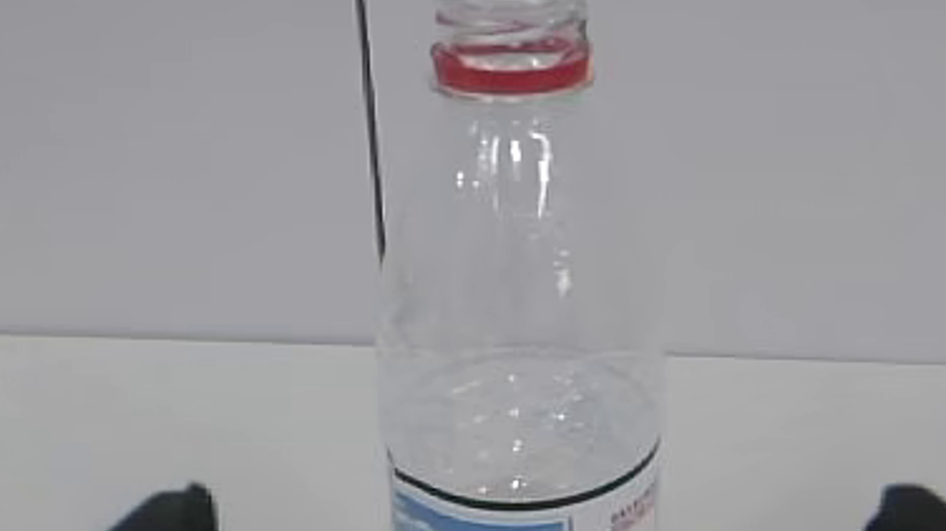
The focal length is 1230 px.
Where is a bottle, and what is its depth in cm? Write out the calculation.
Position in the image: (519, 358)
Edge pixels: (386, 441), (657, 441)
Span in pixels = 657 - 386 = 271 px
True span ~ 5.8 cm
Distance = focal length * true span / span in pixels = 1230 * 5.8 / 271 = 26.3 cm
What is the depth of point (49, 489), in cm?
47.0
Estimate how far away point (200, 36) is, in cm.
50.3
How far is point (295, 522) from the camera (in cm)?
44.9
